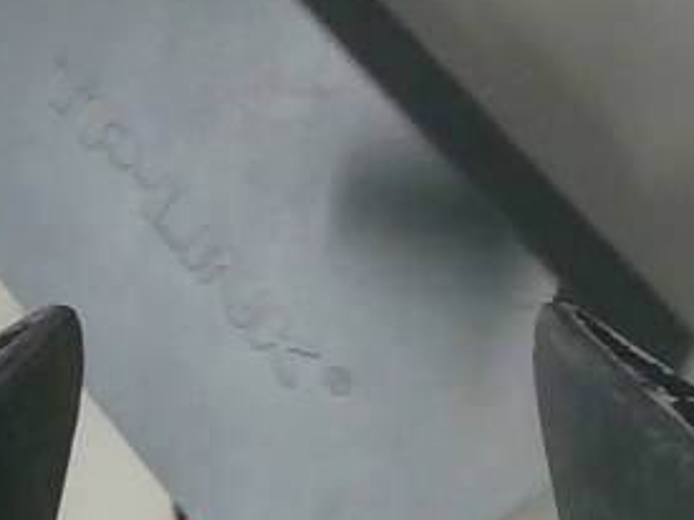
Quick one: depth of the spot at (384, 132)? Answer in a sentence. From where the picture was taken, the spot at (384, 132) is about 6.1 inches away.
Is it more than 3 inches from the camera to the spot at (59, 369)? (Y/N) Y.
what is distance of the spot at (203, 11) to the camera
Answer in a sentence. From where the picture was taken, the spot at (203, 11) is about 6.5 inches away.
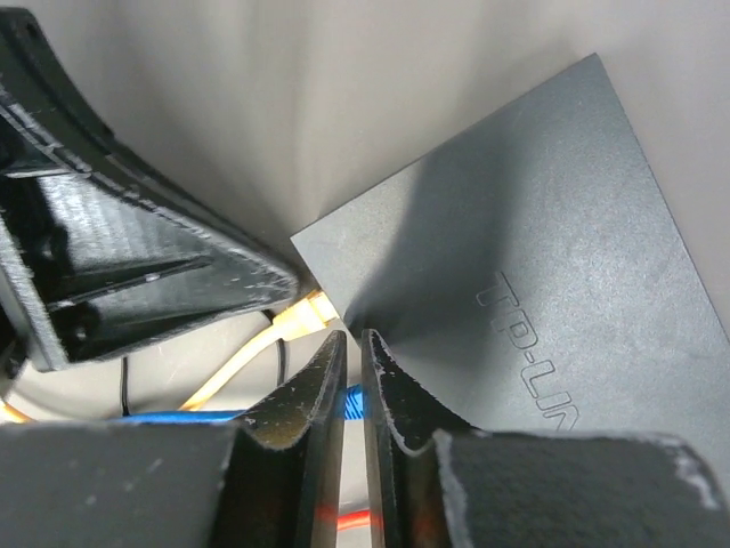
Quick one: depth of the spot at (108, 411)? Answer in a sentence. From where the picture was taken, the spot at (108, 411) is about 7.9 inches away.
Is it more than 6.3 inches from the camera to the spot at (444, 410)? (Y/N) N.
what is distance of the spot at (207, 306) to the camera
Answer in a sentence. From where the picture was taken, the spot at (207, 306) is about 5.6 inches away.
